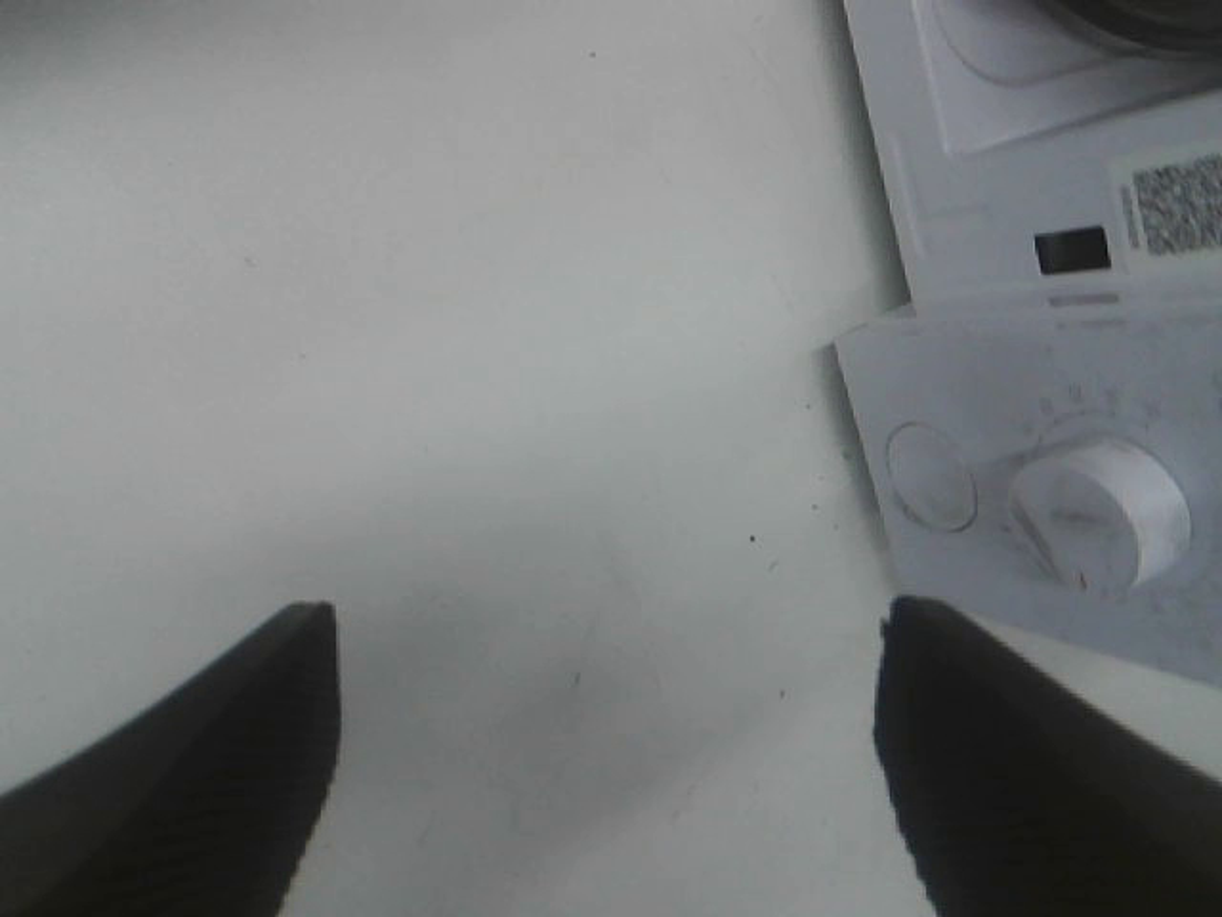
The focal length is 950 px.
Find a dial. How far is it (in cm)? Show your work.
Location: (1098, 516)
Edges: (1045, 555), (1162, 466)
Size in the image = √((1162 − 1045)² + (555 − 466)²) = 147 px
Physical size ≈ 3.4 cm
Distance = focal length × physical size ÷ size in the image = 950 × 3.4 ÷ 147 = 22.0 cm
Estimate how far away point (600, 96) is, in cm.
29.0
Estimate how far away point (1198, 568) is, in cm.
22.2
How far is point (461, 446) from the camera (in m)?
0.276
